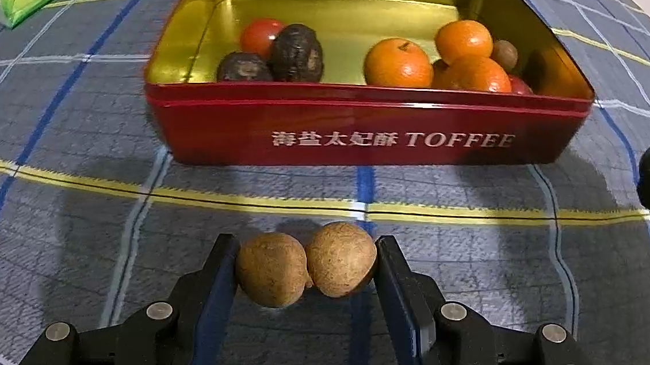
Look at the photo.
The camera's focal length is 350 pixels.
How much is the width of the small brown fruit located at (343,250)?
~2.2cm.
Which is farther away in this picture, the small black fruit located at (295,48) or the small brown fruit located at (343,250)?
The small black fruit.
